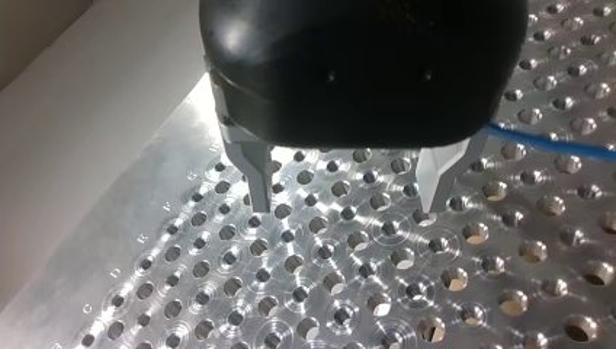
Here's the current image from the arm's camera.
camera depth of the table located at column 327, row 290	7 inches.
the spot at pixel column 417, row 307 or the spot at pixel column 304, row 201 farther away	The spot at pixel column 304, row 201.
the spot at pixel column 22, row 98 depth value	75 inches.
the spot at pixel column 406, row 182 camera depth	7 inches.
